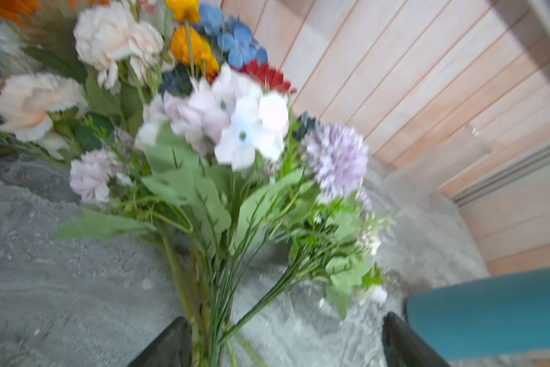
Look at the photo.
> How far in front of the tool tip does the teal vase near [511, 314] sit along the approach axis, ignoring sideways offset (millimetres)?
124 millimetres
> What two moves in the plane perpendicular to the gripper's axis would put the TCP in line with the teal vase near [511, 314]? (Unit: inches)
11.1 inches right / 6.2 inches down
